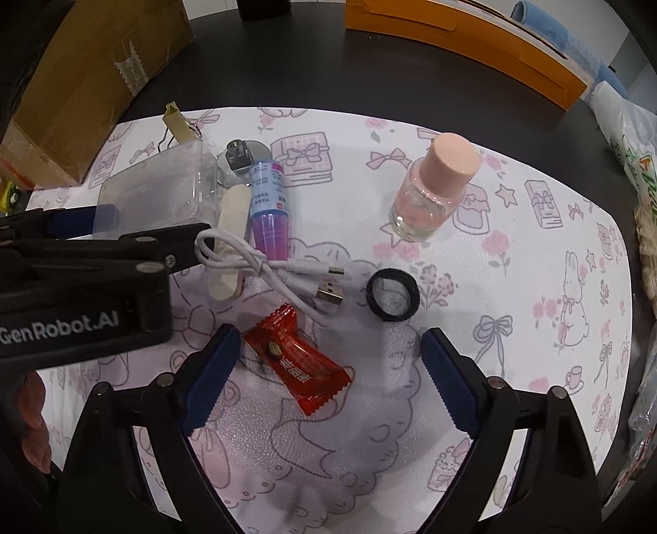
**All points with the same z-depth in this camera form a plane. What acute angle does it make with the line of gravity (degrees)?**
75

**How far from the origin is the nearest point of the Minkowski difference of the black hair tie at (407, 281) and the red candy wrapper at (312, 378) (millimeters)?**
29

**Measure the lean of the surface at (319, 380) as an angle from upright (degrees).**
79

